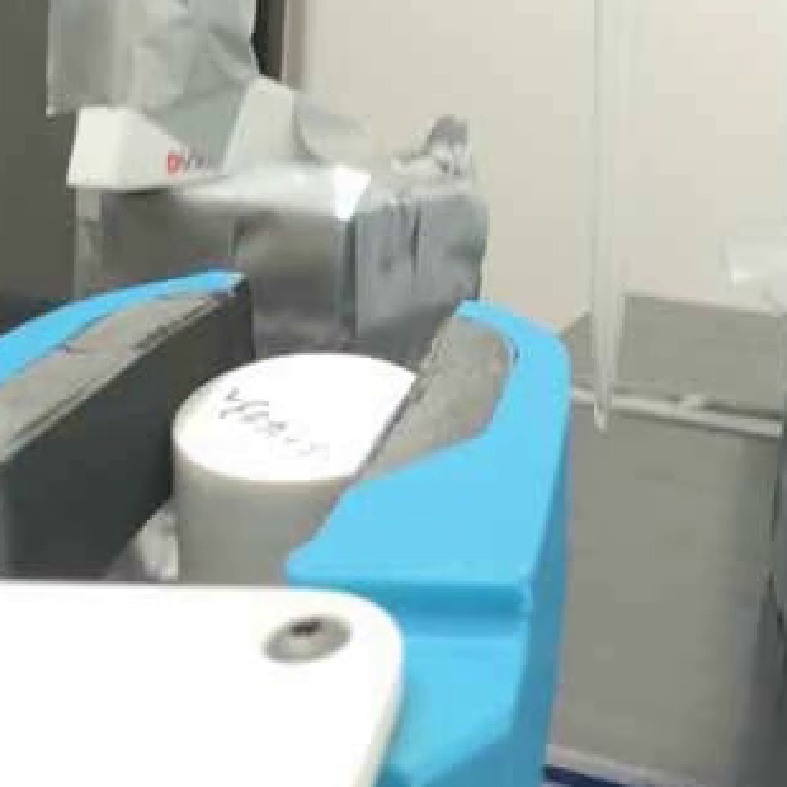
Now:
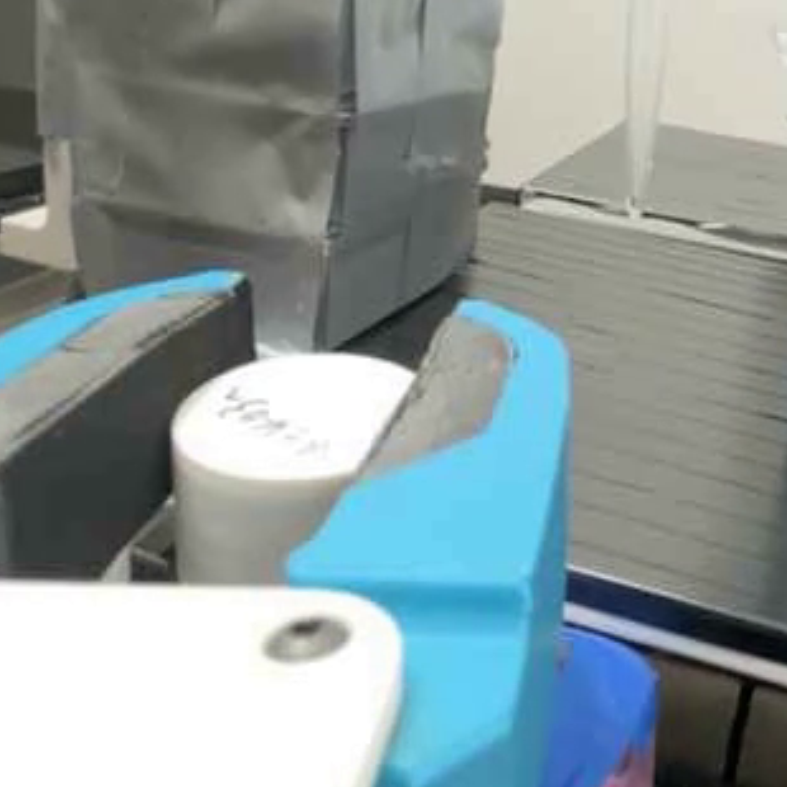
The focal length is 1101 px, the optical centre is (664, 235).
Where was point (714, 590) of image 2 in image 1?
[685, 770]
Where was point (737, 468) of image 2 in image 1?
[707, 648]
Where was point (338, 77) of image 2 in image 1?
[341, 303]
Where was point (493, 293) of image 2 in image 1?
hidden
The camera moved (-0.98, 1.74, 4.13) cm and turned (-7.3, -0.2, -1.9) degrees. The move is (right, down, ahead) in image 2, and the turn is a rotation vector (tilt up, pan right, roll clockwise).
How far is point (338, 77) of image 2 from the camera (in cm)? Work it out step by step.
Match in image 1: (341, 303)
Lens distortion: small
Corrected for the turn = (341, 303) rotated by (7.3, 0.2, 1.9) degrees = (345, 152)
Disparity in y = 152 - 77 = 75 px
Pixels from centre = 152 - 235 = -83 px
Depth = (focal length · move down - pixels from centre · move ahead) / disparity = (1101 · 1.74 - (-83) · 4.13) / 75 = (1915.74 - (-342.79)) / 75 = 2258.53 / 75 = 30.1 cm
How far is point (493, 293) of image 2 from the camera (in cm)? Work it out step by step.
Match in image 1: hidden, so can't triangulate
Estimated depth ≈ 39.3 cm
